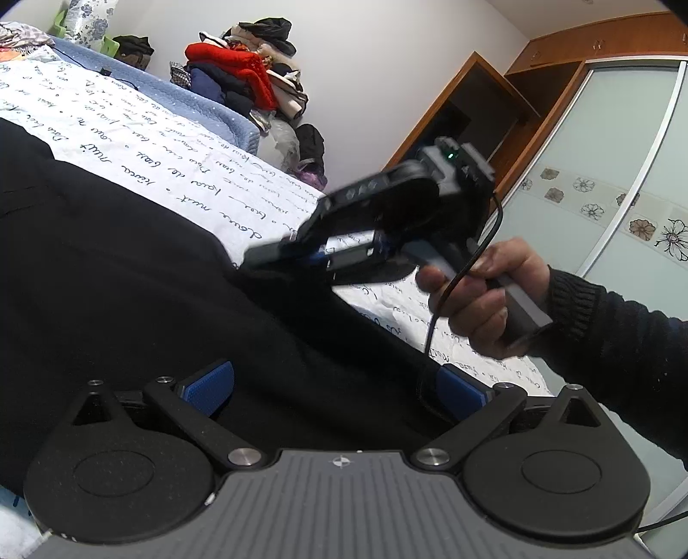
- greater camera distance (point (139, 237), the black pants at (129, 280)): point (139, 237)
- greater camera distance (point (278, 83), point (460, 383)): point (278, 83)
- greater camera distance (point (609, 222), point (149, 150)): point (609, 222)
